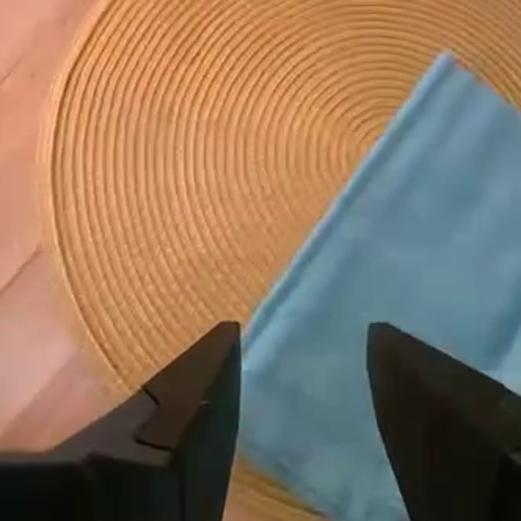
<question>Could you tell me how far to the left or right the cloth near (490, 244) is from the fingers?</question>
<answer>4.4 inches to the right</answer>
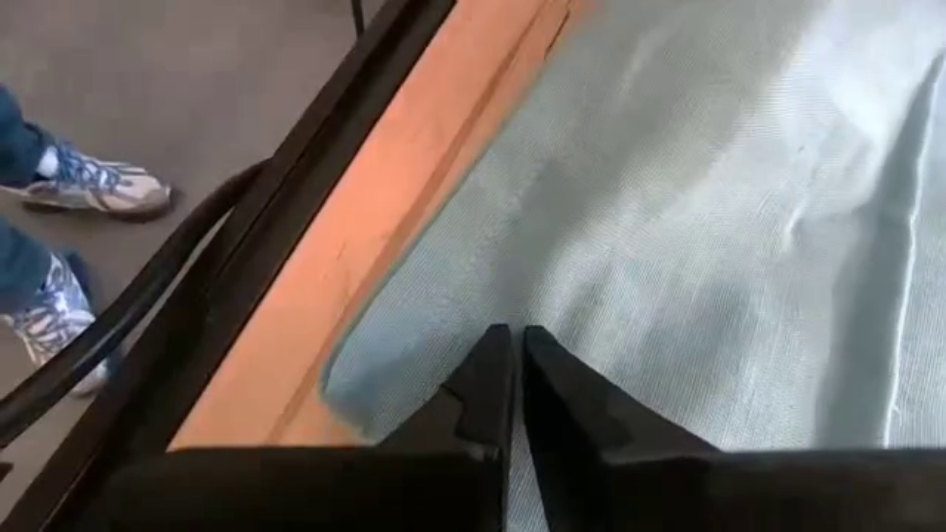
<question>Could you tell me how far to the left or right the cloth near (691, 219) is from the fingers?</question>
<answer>1.8 inches to the right</answer>
